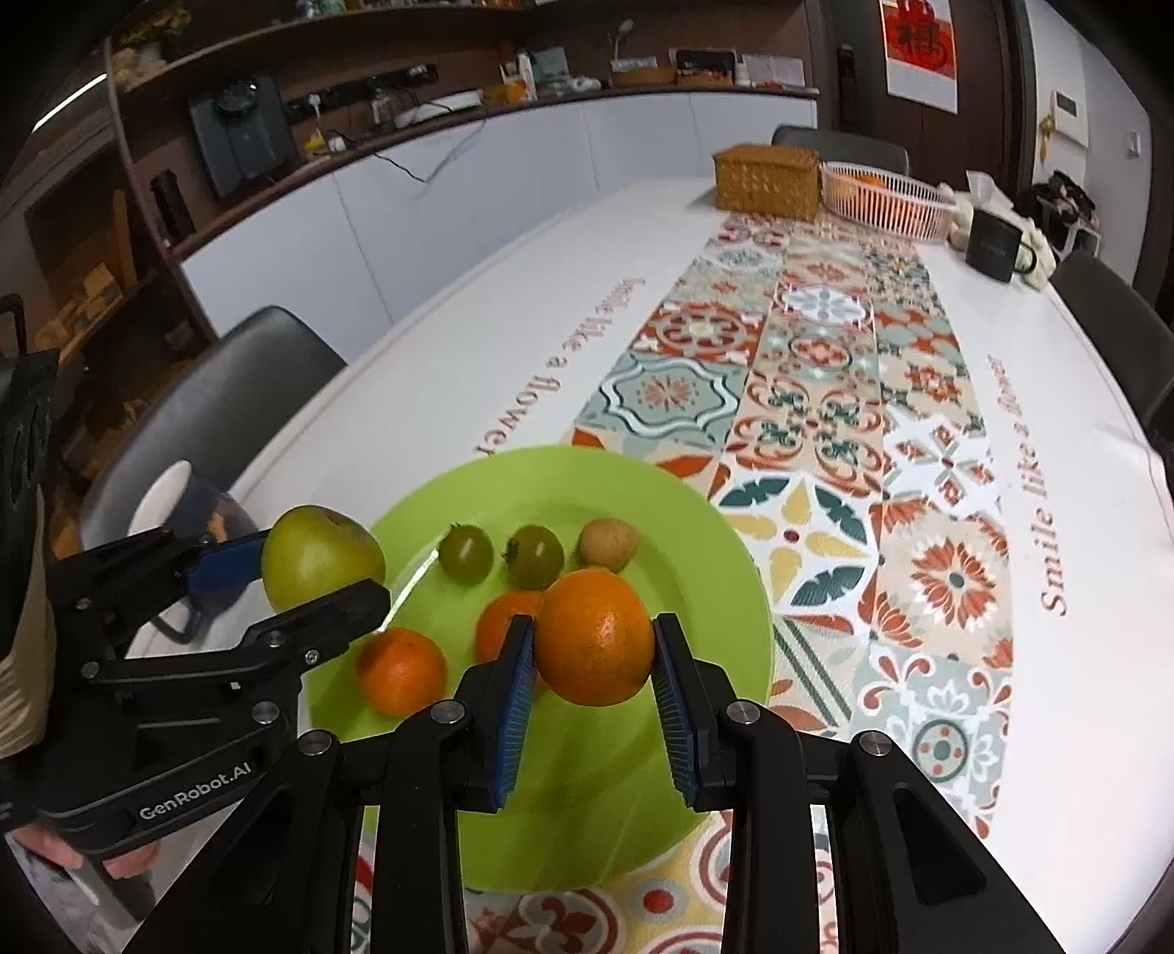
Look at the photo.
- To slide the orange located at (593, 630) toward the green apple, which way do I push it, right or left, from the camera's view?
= left
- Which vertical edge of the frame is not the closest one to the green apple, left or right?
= right
